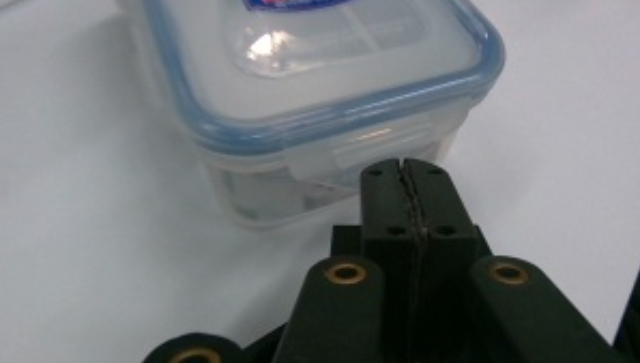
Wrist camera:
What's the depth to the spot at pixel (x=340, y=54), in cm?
12.2 centimeters, roughly.
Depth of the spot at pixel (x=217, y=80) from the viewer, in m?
That's 0.115 meters.
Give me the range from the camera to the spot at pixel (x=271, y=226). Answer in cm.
Close to 15.2 centimeters.
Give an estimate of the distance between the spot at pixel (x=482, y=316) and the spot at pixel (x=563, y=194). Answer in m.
About 0.121 meters apart.
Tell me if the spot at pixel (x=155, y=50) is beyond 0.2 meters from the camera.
no
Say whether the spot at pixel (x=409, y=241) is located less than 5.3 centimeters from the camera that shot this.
no
